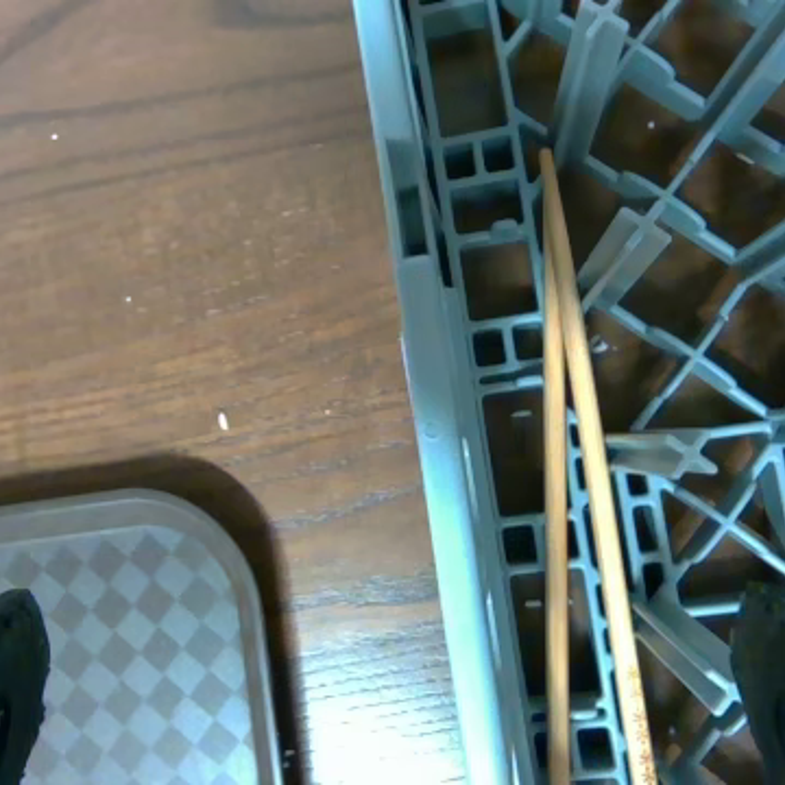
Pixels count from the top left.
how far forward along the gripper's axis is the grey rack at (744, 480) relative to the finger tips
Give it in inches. 4.8
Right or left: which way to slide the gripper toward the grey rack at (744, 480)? right
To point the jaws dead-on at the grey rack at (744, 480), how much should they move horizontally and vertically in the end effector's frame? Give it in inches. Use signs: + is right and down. (4.7, 2.0)
